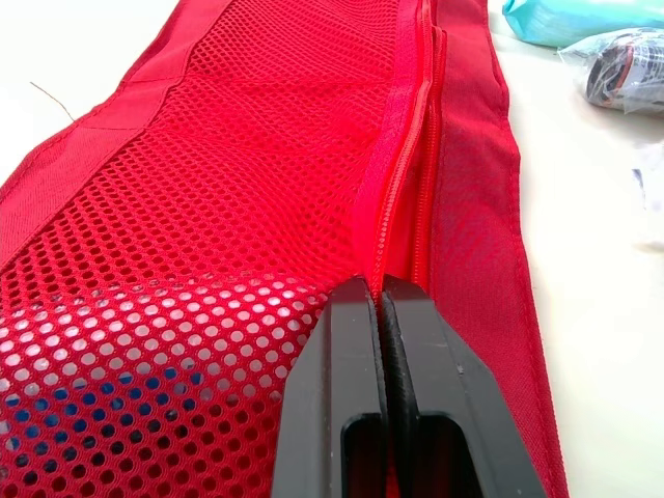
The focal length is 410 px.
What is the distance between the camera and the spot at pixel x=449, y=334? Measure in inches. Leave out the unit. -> 2.7
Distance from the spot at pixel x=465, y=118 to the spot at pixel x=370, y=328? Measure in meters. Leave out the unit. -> 0.122
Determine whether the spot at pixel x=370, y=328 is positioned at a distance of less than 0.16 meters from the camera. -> Yes.
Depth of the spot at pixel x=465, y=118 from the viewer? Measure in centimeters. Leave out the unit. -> 16.2
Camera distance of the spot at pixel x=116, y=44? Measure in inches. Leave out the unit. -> 9.4
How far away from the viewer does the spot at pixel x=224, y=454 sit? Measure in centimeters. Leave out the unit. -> 8.0
